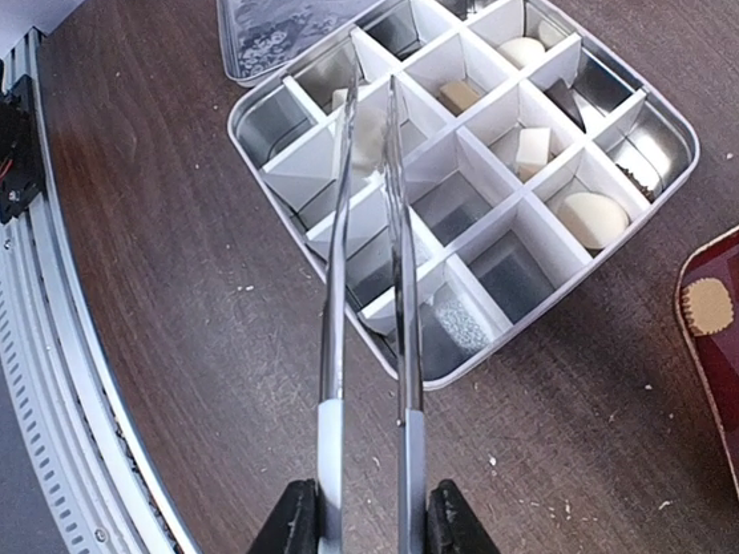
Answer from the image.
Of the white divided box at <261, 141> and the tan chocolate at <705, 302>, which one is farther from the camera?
the white divided box
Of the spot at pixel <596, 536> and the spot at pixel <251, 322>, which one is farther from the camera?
the spot at pixel <251, 322>
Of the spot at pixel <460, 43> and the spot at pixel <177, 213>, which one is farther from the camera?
the spot at pixel <177, 213>
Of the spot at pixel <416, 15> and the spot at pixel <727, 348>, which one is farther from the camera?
the spot at pixel <416, 15>
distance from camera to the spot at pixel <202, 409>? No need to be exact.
around 26 cm
